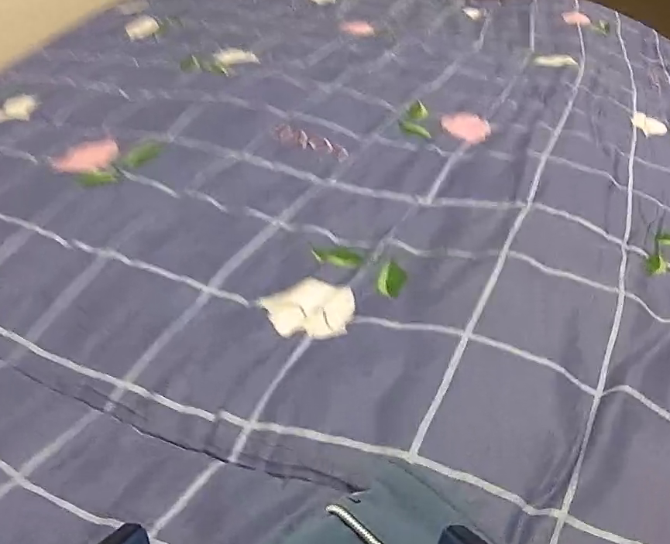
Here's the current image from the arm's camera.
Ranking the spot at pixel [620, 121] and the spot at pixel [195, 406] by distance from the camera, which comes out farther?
The spot at pixel [620, 121]
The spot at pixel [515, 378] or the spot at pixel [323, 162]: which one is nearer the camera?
The spot at pixel [515, 378]
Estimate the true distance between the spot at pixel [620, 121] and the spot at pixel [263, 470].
18.5 inches
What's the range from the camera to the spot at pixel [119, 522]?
7.4 inches
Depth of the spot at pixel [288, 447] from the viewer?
8.3 inches
